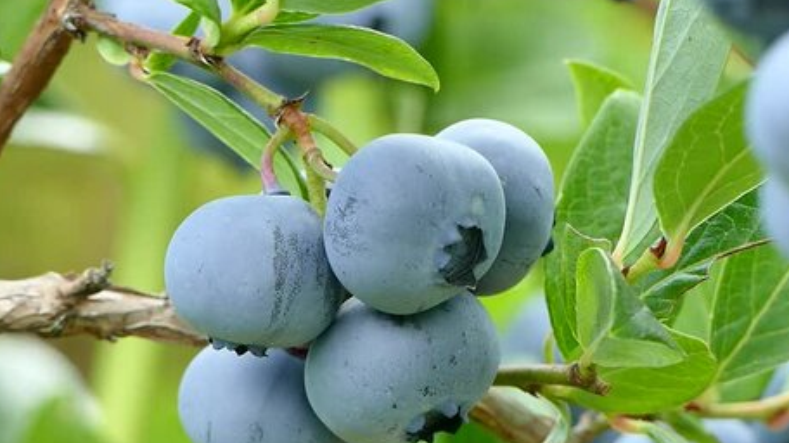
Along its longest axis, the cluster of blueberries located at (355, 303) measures 4.2 centimetres.
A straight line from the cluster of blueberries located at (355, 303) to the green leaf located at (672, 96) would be 3.7 centimetres long.
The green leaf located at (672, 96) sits 26.6 centimetres from the camera.
